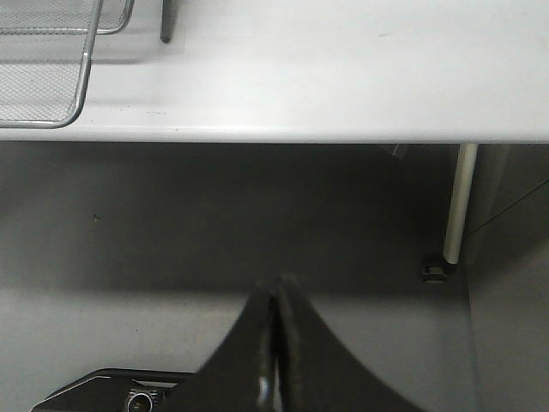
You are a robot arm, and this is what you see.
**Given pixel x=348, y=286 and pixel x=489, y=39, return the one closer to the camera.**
pixel x=489, y=39

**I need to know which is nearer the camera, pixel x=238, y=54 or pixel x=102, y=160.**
pixel x=238, y=54

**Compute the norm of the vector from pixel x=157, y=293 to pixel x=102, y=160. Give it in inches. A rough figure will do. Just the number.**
16

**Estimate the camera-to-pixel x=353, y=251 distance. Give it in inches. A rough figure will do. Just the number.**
42

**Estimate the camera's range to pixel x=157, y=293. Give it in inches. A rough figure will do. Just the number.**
40

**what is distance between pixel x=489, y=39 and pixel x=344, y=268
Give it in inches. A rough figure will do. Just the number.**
27

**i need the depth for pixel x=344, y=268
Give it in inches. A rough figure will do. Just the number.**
41

